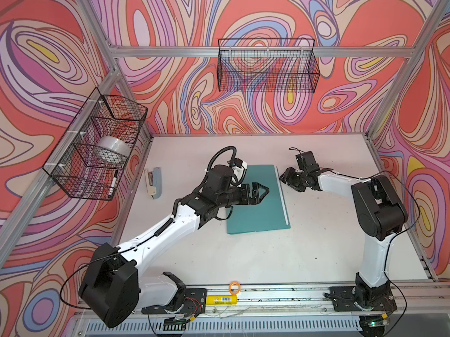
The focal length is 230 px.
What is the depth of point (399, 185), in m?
1.041
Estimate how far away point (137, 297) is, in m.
0.444
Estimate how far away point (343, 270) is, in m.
0.829
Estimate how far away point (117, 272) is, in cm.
40.1
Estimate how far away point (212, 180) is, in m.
0.614
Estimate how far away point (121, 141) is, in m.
0.766
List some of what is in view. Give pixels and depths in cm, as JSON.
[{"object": "white tape roll", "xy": [118, 145], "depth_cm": 77.2}, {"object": "grey white stapler", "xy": [153, 177], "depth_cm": 102.5}, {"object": "orange ring", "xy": [233, 283], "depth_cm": 77.3}]
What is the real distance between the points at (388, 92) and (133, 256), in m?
1.194
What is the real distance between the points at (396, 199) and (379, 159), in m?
0.728
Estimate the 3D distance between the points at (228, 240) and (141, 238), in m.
0.460
